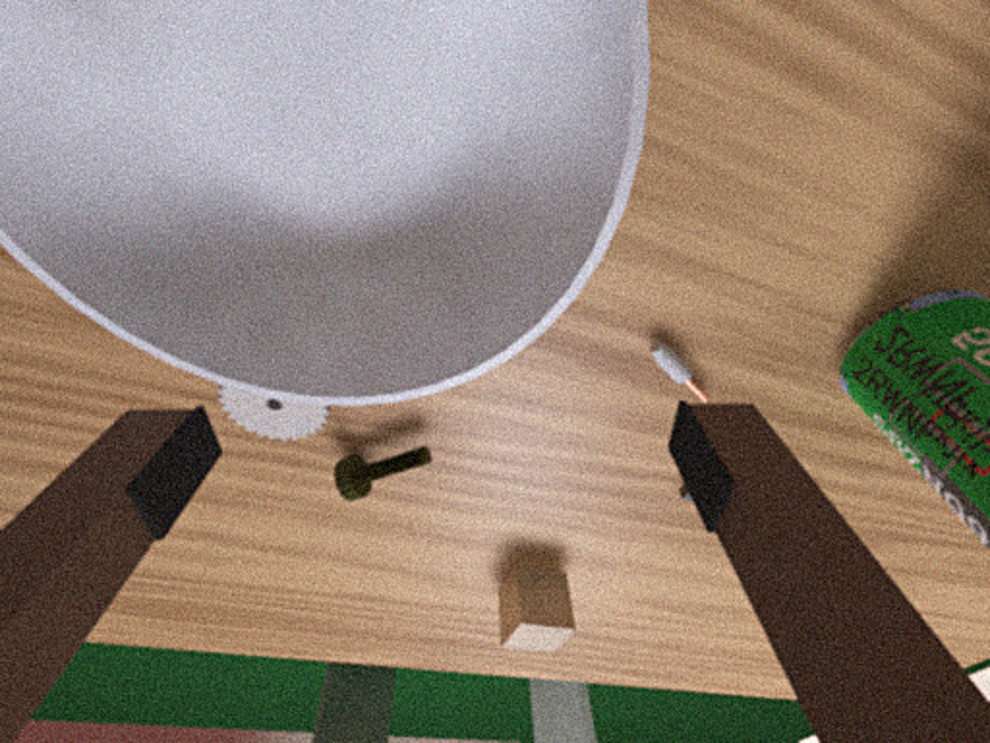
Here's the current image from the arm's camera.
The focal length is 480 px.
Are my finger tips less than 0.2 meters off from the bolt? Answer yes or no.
yes
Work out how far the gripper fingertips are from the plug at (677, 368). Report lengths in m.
0.111 meters away.
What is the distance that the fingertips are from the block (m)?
It's 0.205 meters.
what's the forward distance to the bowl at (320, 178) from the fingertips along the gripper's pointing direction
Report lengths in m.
0.062 meters ahead.
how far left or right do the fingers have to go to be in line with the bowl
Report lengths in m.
Should be 0.037 meters to the left.
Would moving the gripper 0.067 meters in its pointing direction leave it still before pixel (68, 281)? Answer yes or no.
no
